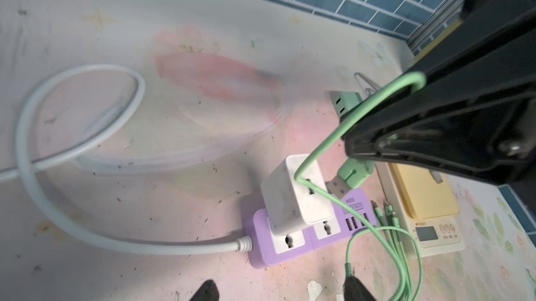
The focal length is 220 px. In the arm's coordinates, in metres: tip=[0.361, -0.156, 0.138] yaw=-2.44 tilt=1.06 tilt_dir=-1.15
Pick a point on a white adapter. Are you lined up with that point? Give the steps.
White adapter: pixel (297, 208)
Spot straight below the gripper: (218, 287)
Offset right in the image ≈ 0.032 m
Offset up in the image ≈ 0.046 m
Image right, in the arm's axes = (cos(yaw), sin(yaw)) = (cos(-2.44), sin(-2.44)) = (-0.764, -0.645)
Image up, in the arm's axes = (-sin(yaw), cos(yaw)) = (0.645, -0.764)
Move = offset right · image right + offset up · image up = 0.032 · (-0.764, -0.645) + 0.046 · (0.645, -0.764) = (0.005, -0.056) m
New position = tip + move = (0.361, -0.156) + (0.005, -0.056) = (0.366, -0.212) m
Length of the move = √(0.005² + (-0.056)²) = 0.056 m
Lined up (within 0.02 m)? 0.056 ≥ 0.02, so no
